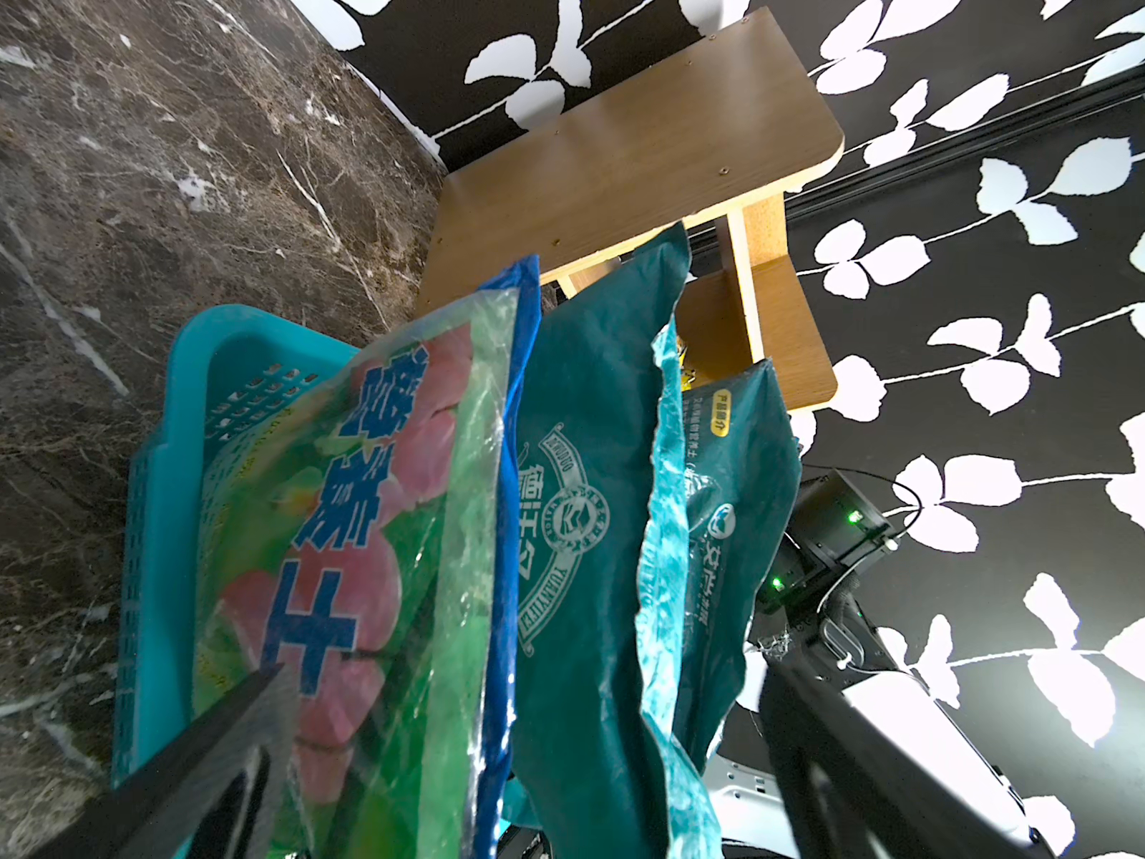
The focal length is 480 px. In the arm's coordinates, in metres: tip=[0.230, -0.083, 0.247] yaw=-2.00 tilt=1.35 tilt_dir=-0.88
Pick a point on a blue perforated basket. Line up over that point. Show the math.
Blue perforated basket: at (245, 359)
Going straight down, the gripper lands at: (450, 696)
Offset right in the image ≈ -0.009 m
Offset up in the image ≈ 0.130 m
Image right, in the arm's axes = (cos(yaw), sin(yaw)) = (cos(-2.00), sin(-2.00)) = (-0.416, -0.909)
Image up, in the arm's axes = (-sin(yaw), cos(yaw)) = (0.909, -0.416)
Move = offset right × image right + offset up × image up = -0.009 × (-0.416, -0.909) + 0.130 × (0.909, -0.416) = (0.122, -0.046) m
New position = tip + move = (0.230, -0.083) + (0.122, -0.046) = (0.352, -0.129) m
Length of the move = √(0.122² + (-0.046)²) = 0.130 m
Lined up already (within 0.02 m)? 0.130 ≥ 0.02, so no
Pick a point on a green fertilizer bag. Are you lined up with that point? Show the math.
Green fertilizer bag: at (741, 445)
Going straight down, the gripper lands at: (450, 696)
Offset right in the image ≈ 0.138 m
Offset up in the image ≈ 0.114 m
Image right, in the arm's axes = (cos(yaw), sin(yaw)) = (cos(-2.00), sin(-2.00)) = (-0.416, -0.909)
Image up, in the arm's axes = (-sin(yaw), cos(yaw)) = (0.909, -0.416)
Move = offset right × image right + offset up × image up = 0.138 × (-0.416, -0.909) + 0.114 × (0.909, -0.416) = (0.046, -0.173) m
New position = tip + move = (0.230, -0.083) + (0.046, -0.173) = (0.276, -0.256) m
Length of the move = √(0.046² + (-0.173)²) = 0.179 m
Lined up (within 0.02 m)? 0.179 ≥ 0.02, so no
